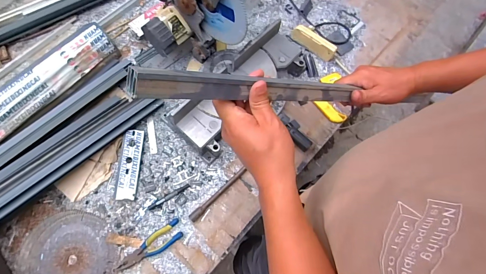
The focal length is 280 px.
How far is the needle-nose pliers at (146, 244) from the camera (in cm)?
76.4
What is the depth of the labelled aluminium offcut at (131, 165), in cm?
84.4
